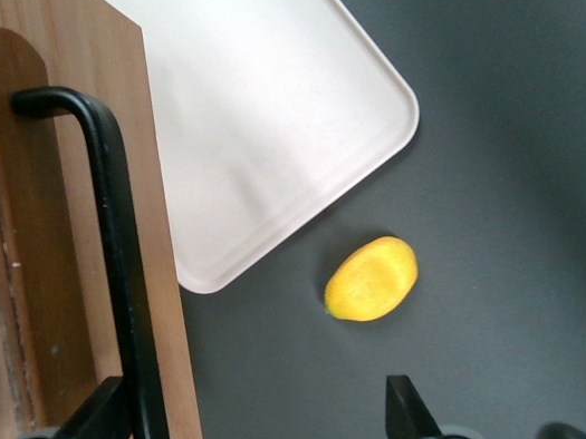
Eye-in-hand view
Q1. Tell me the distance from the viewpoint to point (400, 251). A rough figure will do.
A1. 345 mm

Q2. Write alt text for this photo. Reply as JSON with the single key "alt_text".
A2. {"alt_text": "A yellow lemon-like fruit on a dark grey surface beside a white tray and a wooden object with a black handle."}

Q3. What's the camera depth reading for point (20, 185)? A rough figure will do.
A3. 138 mm

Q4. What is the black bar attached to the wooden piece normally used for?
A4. Gripping, to pull or lift

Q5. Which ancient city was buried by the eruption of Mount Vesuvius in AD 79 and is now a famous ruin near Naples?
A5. The Roman city of Pompeii was buried by that eruption.

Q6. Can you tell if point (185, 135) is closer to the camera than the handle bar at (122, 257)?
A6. no

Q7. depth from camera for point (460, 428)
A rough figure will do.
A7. 379 mm

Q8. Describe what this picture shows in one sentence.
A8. A yellow fruit that looks like a lemon lies on a dark grey surface near a white tray with rounded corners, with a wooden object with a black handle on the left.

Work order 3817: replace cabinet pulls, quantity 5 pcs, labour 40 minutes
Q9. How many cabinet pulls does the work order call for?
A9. 5 pcs

